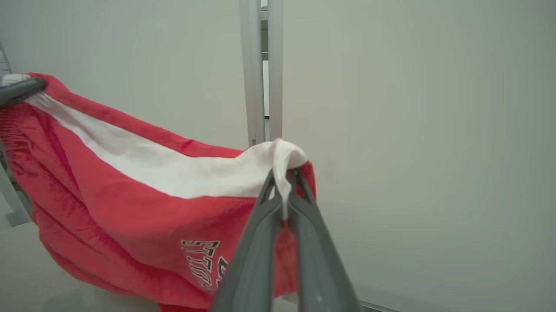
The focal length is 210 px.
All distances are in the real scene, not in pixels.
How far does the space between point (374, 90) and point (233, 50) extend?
0.922 feet

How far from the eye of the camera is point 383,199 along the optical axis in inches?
17.22

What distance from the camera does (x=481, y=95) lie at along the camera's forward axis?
0.33 meters

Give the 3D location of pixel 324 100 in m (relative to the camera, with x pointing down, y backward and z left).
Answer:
(-0.105, -0.408, -0.090)

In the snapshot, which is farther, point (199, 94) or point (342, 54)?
point (199, 94)

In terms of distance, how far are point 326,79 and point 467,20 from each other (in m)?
0.22

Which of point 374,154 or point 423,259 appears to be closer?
point 374,154

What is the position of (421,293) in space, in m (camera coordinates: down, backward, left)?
(0.320, -0.483, -0.334)

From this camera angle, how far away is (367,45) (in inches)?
14.11

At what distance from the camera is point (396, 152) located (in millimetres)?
400

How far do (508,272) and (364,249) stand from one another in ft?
0.93

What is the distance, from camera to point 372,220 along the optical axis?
1.514 feet

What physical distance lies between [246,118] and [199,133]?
5.27 inches

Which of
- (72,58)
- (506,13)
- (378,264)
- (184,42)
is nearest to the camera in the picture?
(506,13)

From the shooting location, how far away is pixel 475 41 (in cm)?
31.1

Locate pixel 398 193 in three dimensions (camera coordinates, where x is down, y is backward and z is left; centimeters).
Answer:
(7.5, -42.4, -24.0)

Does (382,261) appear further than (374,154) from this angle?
Yes

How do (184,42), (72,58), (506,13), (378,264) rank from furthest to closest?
(72,58) > (378,264) > (184,42) > (506,13)

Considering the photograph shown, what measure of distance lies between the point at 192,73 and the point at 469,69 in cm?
51.2

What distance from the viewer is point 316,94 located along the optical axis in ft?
1.34

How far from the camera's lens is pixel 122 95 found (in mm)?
553

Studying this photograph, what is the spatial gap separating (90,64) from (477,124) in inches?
34.46

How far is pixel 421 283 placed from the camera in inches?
18.70
